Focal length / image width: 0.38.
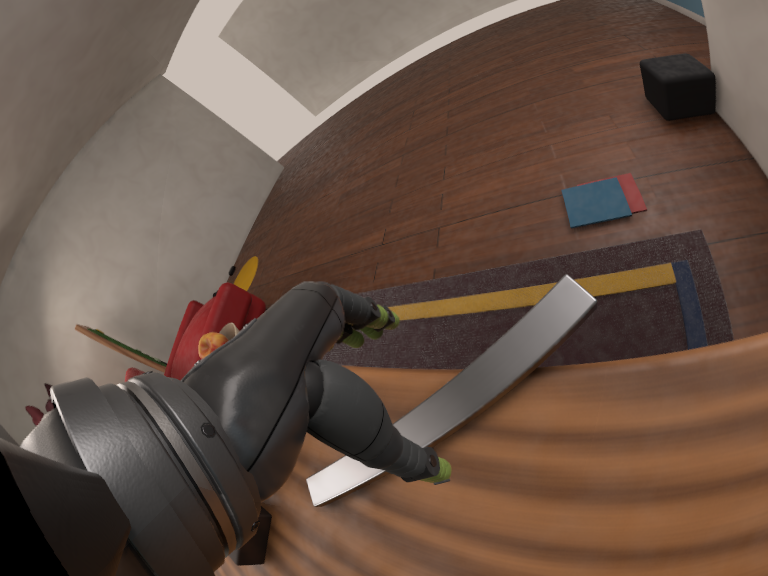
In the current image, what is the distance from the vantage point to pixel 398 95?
119.37 inches

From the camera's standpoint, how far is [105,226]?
8.202ft

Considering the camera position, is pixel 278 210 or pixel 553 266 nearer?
pixel 553 266

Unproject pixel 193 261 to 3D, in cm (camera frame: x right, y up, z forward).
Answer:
(-274.8, 38.2, 353.6)

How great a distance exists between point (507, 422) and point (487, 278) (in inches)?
40.40

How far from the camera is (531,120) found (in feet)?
4.63

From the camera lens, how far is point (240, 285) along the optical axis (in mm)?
3303

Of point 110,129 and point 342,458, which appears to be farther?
point 110,129

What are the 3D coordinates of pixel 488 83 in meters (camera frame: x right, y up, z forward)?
(0.885, 1.733, 1.911)

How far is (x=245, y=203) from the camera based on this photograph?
14.103ft

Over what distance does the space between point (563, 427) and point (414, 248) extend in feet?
4.70

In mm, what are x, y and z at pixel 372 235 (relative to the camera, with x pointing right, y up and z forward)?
(-76, 348, 1892)

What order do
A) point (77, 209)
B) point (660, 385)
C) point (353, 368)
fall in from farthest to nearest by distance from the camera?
point (77, 209) → point (353, 368) → point (660, 385)

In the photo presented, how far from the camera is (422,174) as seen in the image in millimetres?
1857

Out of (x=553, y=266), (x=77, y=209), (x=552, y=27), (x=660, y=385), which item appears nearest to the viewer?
(x=660, y=385)

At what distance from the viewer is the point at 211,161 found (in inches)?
150.82

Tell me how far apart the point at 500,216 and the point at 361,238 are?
98.7cm

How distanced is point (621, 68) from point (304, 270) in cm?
289.4

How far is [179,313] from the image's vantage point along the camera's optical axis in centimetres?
328.5

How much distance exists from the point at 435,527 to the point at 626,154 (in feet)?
5.11

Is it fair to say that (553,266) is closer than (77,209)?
Yes

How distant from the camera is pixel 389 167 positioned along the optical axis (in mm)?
2204

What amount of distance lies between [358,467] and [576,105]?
1.99m
